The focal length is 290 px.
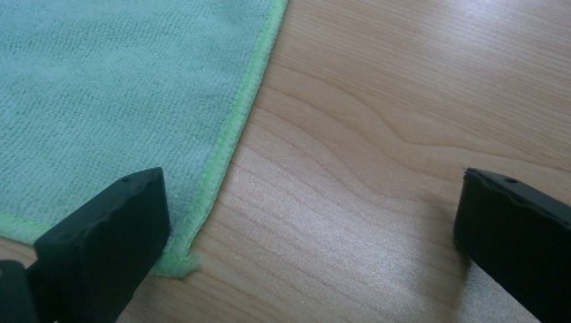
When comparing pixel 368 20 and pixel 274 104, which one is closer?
pixel 274 104

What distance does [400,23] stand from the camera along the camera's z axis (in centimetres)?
14.1

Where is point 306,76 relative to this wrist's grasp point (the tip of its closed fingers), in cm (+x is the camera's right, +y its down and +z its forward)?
(0.1, -4.5, 1.4)

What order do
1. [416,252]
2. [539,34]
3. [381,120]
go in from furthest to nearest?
1. [539,34]
2. [381,120]
3. [416,252]

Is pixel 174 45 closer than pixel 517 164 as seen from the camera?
No

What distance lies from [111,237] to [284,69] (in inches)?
3.73

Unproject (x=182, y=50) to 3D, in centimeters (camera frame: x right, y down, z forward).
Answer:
(-4.6, -5.1, 13.2)

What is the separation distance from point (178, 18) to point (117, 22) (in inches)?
1.04

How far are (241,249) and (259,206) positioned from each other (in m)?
0.01

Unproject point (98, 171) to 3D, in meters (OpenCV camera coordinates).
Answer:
(-0.061, 0.003, 0.095)

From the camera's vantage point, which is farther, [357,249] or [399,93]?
[399,93]

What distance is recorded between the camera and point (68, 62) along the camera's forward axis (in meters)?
0.12

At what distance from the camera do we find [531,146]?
0.364 ft

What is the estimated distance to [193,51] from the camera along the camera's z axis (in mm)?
132

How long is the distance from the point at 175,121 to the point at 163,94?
0.01 metres

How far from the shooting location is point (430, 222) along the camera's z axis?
98mm

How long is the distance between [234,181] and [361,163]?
0.153 feet

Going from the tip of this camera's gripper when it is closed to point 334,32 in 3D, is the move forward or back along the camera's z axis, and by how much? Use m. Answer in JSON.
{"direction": "forward", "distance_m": 0.026}

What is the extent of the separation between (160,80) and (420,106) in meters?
0.11

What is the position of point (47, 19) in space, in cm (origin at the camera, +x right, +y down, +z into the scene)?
(-10.6, -6.4, 13.0)

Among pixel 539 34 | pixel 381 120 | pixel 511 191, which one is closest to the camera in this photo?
pixel 511 191

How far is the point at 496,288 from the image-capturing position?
8.9cm

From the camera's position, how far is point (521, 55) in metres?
0.13

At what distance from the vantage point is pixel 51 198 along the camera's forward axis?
9.1 cm

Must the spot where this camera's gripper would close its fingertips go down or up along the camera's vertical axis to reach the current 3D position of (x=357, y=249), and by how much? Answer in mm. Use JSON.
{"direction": "down", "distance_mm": 20}

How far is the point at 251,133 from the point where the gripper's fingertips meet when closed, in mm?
29

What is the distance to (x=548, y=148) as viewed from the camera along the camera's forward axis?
0.362ft
